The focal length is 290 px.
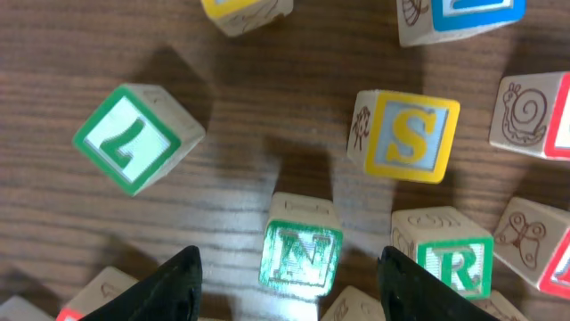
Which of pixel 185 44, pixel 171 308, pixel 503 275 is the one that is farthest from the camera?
pixel 503 275

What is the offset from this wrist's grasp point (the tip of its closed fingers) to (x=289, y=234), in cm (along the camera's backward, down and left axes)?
(-1.5, -0.6, -0.2)

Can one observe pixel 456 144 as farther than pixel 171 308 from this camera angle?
Yes

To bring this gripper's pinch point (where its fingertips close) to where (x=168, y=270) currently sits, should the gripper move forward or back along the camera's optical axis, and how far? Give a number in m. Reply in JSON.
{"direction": "back", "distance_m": 0.021}

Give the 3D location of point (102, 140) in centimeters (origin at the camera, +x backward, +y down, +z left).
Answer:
(-10.3, -0.7, 6.6)

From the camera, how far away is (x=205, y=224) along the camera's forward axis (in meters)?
0.142

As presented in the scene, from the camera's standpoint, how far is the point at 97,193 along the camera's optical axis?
139 millimetres

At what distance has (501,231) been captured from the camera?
0.453 feet

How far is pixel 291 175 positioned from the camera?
13.6cm

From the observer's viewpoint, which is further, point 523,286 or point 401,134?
point 523,286

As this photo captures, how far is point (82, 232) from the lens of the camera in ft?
0.473

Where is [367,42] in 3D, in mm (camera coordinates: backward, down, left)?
(-123, -51, -34)

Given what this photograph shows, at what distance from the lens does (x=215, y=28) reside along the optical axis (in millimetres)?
123

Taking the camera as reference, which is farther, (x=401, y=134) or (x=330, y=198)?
(x=330, y=198)

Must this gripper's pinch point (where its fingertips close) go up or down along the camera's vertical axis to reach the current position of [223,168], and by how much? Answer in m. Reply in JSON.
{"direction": "up", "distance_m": 0.030}

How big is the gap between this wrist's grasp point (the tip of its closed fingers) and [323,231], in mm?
22

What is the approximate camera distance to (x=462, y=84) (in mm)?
127

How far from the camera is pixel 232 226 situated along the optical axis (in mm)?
142

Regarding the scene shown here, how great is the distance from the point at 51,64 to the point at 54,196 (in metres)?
0.062

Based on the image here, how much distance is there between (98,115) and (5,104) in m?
0.070

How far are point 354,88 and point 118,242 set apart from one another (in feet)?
0.449

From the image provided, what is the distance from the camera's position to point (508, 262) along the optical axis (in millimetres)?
131

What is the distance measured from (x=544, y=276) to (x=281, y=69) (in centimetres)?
13.5

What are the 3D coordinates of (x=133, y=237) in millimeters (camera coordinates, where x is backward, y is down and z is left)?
(-144, 39, 77)

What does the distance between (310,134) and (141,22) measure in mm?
87

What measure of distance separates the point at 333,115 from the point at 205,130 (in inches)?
2.31

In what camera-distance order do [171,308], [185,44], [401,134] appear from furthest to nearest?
[185,44]
[401,134]
[171,308]
